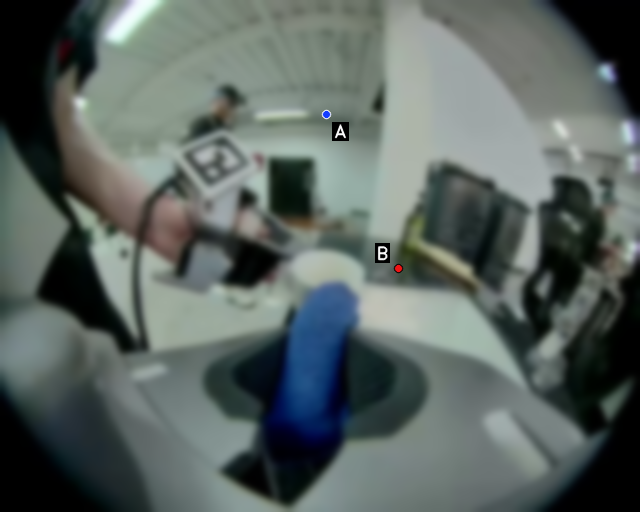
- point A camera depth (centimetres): 277.2
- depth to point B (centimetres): 34.1
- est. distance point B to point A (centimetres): 407.4
